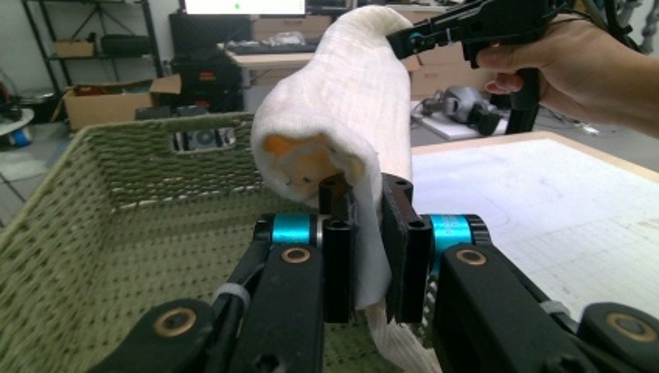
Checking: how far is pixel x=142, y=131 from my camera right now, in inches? 16 inches.
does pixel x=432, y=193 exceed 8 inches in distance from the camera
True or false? True.
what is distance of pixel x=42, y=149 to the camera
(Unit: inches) 82 inches.
